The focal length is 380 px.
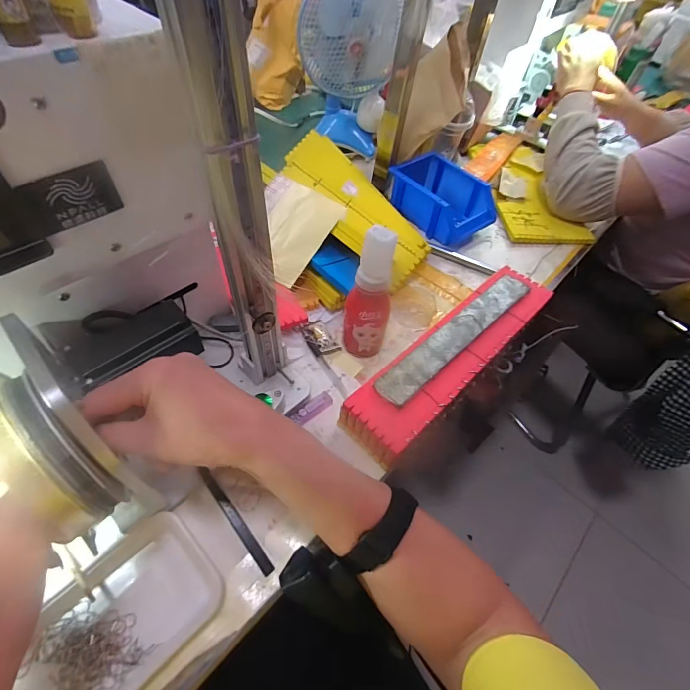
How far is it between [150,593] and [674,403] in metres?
0.944

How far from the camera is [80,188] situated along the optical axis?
10.89 inches

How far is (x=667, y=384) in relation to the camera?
30.83 inches

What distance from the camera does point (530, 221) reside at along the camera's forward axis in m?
0.730

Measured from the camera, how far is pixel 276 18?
3.092ft

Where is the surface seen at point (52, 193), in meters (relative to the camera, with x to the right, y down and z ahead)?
(-0.206, -0.107, 0.267)

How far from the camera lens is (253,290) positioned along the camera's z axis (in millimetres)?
351

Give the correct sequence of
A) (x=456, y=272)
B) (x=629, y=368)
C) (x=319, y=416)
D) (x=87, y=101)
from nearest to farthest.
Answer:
(x=87, y=101)
(x=319, y=416)
(x=456, y=272)
(x=629, y=368)

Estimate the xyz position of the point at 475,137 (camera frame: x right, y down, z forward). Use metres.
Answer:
(0.297, -0.474, 0.867)

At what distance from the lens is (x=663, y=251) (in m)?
0.727

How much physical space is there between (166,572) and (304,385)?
0.756ft

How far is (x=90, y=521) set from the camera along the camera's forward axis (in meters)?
0.263

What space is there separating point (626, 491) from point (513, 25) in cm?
126.1

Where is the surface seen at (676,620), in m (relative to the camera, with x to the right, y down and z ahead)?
(0.977, 0.811, 1.127)

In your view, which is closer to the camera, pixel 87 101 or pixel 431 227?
pixel 87 101

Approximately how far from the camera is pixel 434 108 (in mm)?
628

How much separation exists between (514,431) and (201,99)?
129.5cm

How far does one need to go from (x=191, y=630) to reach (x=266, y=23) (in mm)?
1249

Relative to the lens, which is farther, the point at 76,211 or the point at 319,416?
the point at 319,416

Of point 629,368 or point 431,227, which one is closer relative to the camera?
point 431,227

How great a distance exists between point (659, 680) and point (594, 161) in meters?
1.557

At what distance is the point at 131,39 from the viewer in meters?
0.250

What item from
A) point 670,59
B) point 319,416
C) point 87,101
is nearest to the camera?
point 87,101
